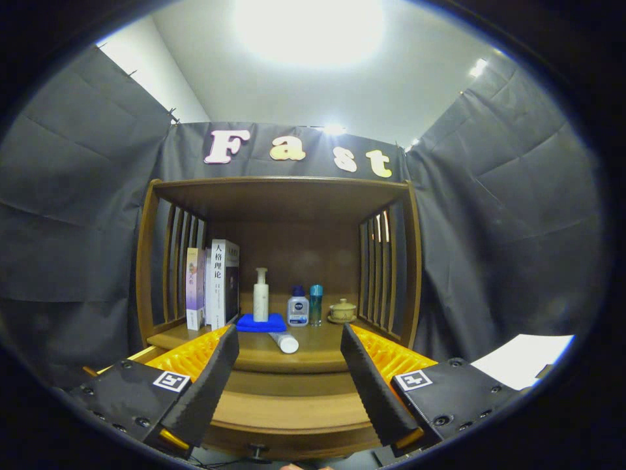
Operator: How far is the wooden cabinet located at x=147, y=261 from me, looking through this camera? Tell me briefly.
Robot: About 33.5 cm from the camera.
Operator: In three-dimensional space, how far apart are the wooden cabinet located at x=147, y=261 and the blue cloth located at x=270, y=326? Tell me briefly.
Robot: They're about 35.4 cm apart.
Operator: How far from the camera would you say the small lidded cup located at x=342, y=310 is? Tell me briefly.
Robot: 58.0 cm, roughly.
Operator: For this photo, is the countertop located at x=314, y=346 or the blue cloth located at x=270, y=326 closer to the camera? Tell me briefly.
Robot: The countertop, I think.
